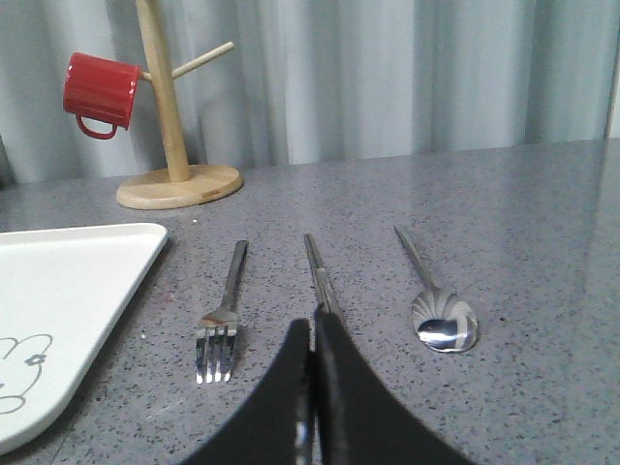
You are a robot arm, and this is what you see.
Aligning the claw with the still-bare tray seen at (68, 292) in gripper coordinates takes 18.4cm to the left and 10.6cm down.
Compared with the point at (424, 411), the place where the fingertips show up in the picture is higher.
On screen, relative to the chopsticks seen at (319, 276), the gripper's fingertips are lower.
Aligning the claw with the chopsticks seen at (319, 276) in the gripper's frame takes 0.5cm to the right and 9.4cm down.
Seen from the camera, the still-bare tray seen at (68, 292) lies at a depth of 36.2cm.
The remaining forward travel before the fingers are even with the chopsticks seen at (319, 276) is 22.3cm.
